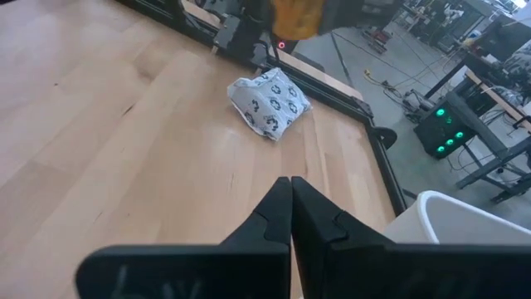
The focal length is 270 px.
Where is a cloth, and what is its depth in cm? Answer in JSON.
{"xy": [270, 102], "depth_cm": 46.9}
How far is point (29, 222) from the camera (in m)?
0.230
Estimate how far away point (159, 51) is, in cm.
49.5
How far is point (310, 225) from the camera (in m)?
0.071
